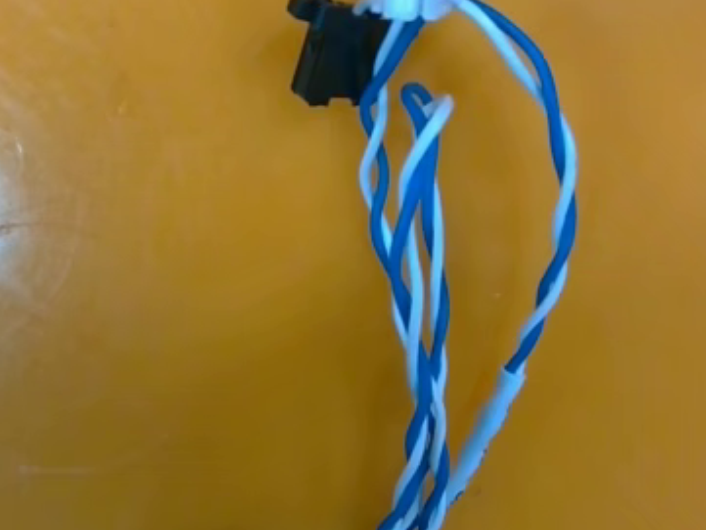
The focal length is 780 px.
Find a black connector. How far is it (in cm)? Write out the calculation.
Location: (335, 53)
Edges: (309, 104), (342, 4)
Apparent size = √((342 - 309)² + (104 - 4)²) = 105 px
Actual size ≈ 1.0 cm
Distance from the camera = focal length · actual size / apparent size = 780 · 1.0 / 105 = 7.4 cm
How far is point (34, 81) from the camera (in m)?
0.08
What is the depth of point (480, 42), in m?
0.08
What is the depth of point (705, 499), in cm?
9.5
